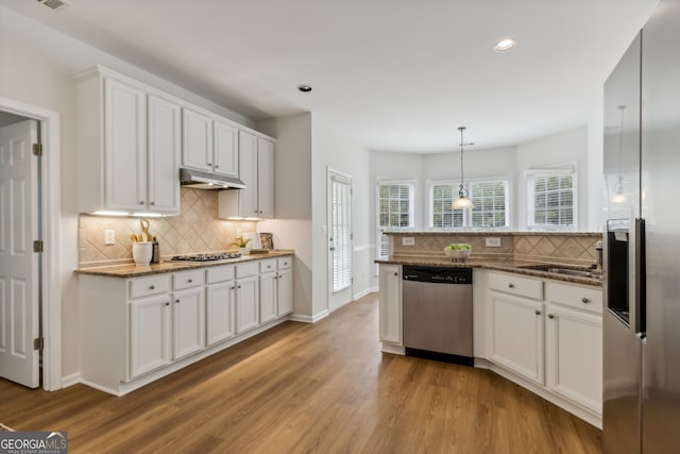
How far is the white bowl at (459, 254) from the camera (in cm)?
323.4
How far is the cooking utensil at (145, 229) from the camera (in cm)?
317.8
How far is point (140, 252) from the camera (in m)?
3.02
